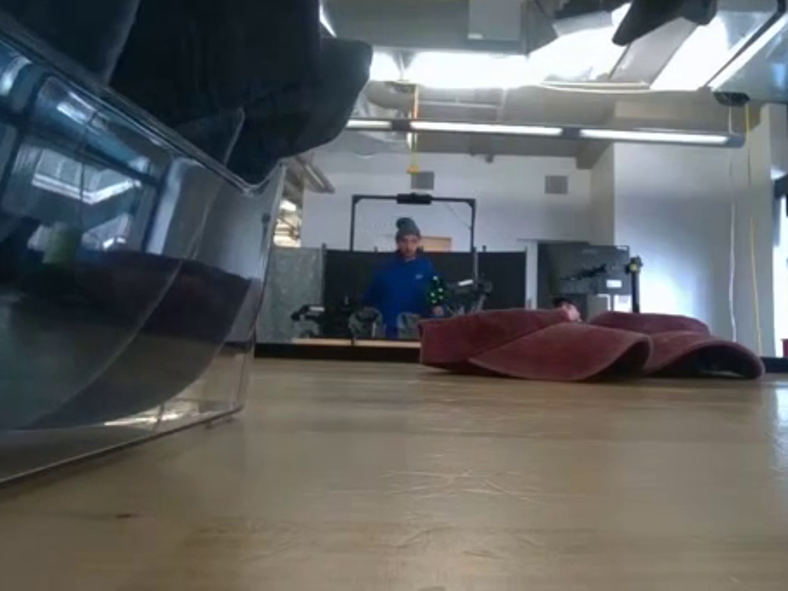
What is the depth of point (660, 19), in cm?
46.1
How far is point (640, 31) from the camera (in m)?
0.462
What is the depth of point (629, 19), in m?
0.463
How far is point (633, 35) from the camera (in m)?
0.461
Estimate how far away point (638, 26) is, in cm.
45.8
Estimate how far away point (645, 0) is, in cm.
46.3
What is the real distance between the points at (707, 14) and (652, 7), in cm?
6.6
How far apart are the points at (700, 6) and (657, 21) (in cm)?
4.4
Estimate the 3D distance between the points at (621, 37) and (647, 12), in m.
0.028
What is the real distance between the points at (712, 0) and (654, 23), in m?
0.066
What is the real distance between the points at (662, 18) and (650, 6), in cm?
1.4
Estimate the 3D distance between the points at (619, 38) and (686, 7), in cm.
6.1
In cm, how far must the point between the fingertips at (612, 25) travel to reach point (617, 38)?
2.1
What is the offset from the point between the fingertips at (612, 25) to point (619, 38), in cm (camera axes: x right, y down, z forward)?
1.0, 0.3, 1.8
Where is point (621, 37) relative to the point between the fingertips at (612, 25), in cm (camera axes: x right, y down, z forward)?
1.2, 0.2, 1.8
